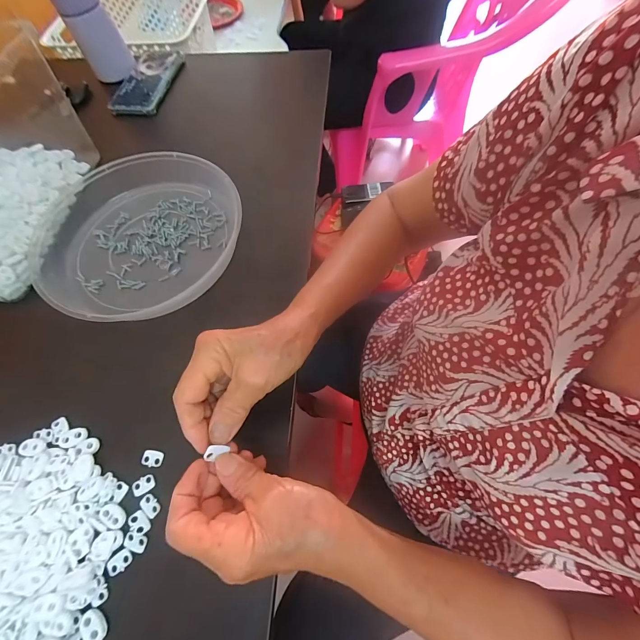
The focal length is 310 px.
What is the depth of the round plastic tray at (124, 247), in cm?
37.6
